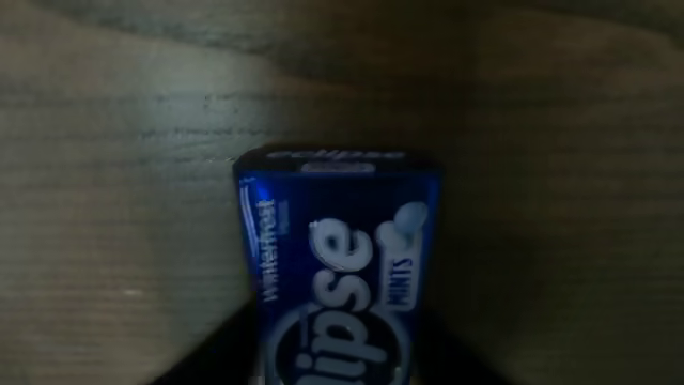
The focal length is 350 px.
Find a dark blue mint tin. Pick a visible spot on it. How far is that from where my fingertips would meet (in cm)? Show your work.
Where the fingertips would meet: pixel (341, 303), depth: about 9.9 cm
Dark blue mint tin: pixel (338, 204), depth: about 6.6 cm
Ahead = object depth - fingertip depth = 6.6 - 9.9 = -3.3 cm
Right of the fingertips: about -0.1 cm
Down from the fingertips: about -2.9 cm
Total distance = sqrt(ahead^2 + right^2 + down^2) = sqrt((-3.3)^2 + (-0.1)^2 + (-2.9)^2) = 4.4 cm
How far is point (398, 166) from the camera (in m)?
0.069
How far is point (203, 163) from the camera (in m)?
0.084
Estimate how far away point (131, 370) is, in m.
0.104
